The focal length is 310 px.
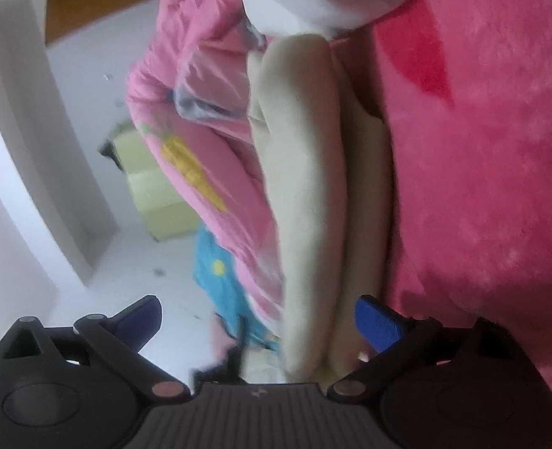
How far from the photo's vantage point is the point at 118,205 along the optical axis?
2902 millimetres

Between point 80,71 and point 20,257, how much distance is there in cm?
178.1

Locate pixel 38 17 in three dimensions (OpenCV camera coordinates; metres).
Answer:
(-2.080, -1.867, 1.673)

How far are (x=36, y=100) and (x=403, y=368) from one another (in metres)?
3.324

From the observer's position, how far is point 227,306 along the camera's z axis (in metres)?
1.009

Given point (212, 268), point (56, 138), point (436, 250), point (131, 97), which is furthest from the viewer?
point (56, 138)

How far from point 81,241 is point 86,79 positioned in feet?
5.392

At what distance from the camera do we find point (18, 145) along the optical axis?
6.222 feet

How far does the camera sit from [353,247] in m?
0.149

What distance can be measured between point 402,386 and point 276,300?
27.31 inches

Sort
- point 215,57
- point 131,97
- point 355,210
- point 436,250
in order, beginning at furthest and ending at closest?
point 131,97
point 215,57
point 355,210
point 436,250

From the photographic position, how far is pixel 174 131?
70.0 centimetres

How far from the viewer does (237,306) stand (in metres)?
0.982

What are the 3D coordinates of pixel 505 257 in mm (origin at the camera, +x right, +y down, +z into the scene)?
(64, 9, 69)

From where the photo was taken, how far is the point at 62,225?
238.6cm

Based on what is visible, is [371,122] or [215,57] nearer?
[371,122]

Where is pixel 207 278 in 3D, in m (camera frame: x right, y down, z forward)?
(-0.243, 0.195, 1.084)

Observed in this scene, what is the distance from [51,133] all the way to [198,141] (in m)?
2.688

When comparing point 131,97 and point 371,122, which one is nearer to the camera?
point 371,122

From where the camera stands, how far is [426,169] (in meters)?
0.105

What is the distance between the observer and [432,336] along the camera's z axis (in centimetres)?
7.6

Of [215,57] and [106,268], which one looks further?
[106,268]

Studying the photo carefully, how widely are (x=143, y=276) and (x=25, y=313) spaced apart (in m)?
1.218
